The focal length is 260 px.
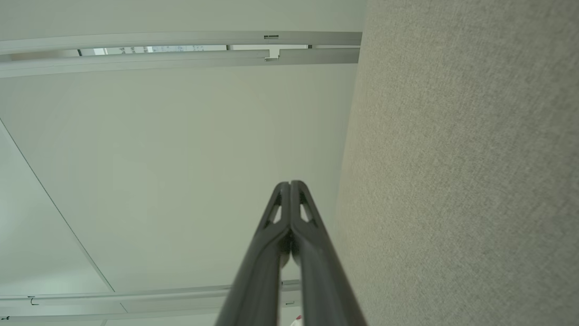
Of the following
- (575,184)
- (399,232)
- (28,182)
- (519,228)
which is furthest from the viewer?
(28,182)

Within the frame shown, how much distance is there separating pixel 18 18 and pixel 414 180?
35.54 inches

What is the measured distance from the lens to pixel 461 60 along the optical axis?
17.4 centimetres

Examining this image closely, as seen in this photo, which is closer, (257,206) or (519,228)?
(519,228)

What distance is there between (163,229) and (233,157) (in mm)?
415

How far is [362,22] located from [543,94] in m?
0.61

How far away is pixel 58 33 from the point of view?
597 mm

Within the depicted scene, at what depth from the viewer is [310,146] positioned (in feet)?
2.69

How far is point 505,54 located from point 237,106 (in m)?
0.66

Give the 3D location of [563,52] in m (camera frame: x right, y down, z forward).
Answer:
(0.123, -0.050, 0.115)

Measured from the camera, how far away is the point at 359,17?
0.64m

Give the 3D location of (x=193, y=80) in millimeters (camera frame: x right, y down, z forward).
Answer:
(-257, -221, 689)

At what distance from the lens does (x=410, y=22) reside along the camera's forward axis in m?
0.23

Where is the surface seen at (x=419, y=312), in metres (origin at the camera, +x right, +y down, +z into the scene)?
(0.117, 0.135, 0.232)

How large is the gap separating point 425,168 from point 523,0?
12.2 centimetres

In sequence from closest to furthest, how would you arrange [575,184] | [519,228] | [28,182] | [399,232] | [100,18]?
1. [575,184]
2. [519,228]
3. [399,232]
4. [100,18]
5. [28,182]

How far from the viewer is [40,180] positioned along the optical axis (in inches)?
31.56

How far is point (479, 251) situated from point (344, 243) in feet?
1.03

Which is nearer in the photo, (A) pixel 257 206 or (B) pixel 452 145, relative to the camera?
(B) pixel 452 145

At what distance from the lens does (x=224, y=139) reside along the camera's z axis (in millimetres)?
787

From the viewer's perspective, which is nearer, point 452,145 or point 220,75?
point 452,145

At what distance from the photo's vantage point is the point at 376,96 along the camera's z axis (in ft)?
1.02

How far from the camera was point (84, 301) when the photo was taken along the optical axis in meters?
1.07
